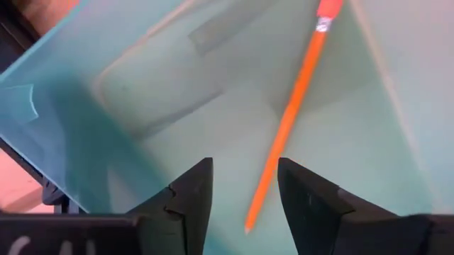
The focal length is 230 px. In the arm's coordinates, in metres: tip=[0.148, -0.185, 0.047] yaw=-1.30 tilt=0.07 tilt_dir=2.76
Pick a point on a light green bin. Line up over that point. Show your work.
Light green bin: at (142, 99)
Going straight down, the gripper lands at: (246, 121)
Offset right in the picture ≈ -0.076 m
Offset up in the picture ≈ 0.016 m
Picture right, in the arm's axes = (cos(yaw), sin(yaw)) = (cos(-1.30), sin(-1.30)) = (0.267, -0.964)
Picture up, in the arm's axes = (-sin(yaw), cos(yaw)) = (0.964, 0.267)
Move = offset right × picture right + offset up × picture up = -0.076 × (0.267, -0.964) + 0.016 × (0.964, 0.267) = (-0.005, 0.078) m
New position = tip + move = (0.148, -0.185) + (-0.005, 0.078) = (0.143, -0.107) m
Distance to move = √((-0.005)² + 0.078²) = 0.078 m
Lined up before moving (within 0.02 m)? 0.078 ≥ 0.02, so no
